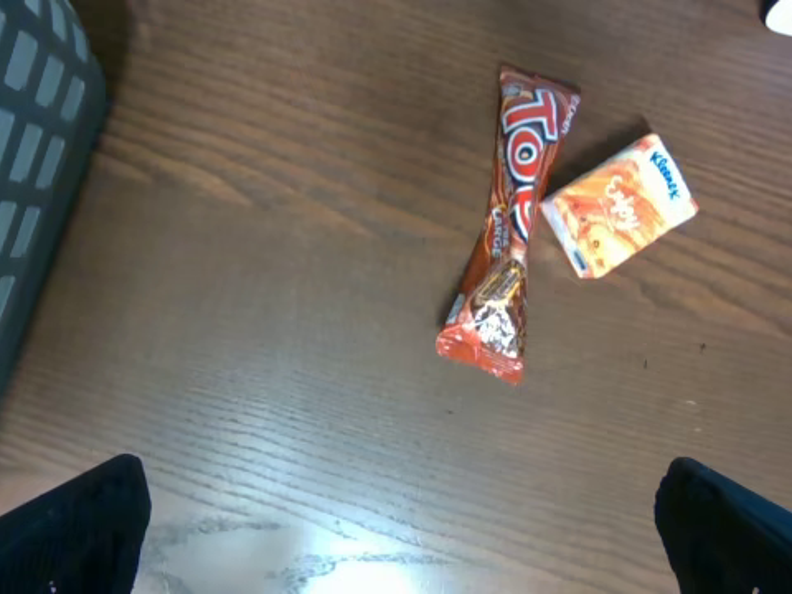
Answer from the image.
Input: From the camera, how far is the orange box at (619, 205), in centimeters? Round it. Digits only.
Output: 30
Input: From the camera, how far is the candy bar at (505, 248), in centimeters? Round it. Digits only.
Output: 31
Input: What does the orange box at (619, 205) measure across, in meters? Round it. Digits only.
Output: 0.05
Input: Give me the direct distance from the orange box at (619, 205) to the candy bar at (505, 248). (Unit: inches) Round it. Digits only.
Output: 3
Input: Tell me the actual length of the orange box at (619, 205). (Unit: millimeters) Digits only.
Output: 78
